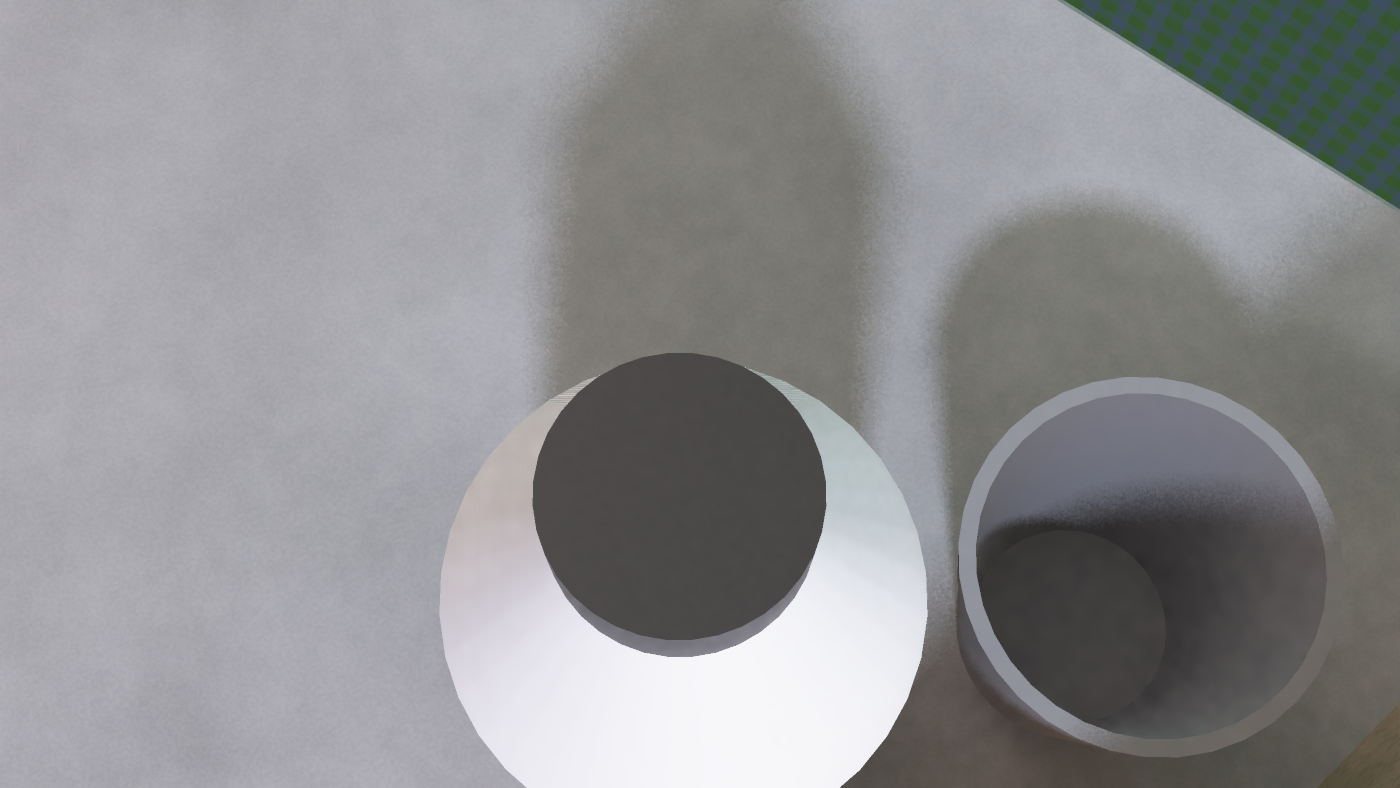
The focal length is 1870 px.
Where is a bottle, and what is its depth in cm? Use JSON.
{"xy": [683, 568], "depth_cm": 18.9}
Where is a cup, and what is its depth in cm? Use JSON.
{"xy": [1146, 570], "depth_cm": 39.4}
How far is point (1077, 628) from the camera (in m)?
0.391
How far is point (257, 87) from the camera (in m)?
0.427
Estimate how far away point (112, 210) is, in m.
0.419
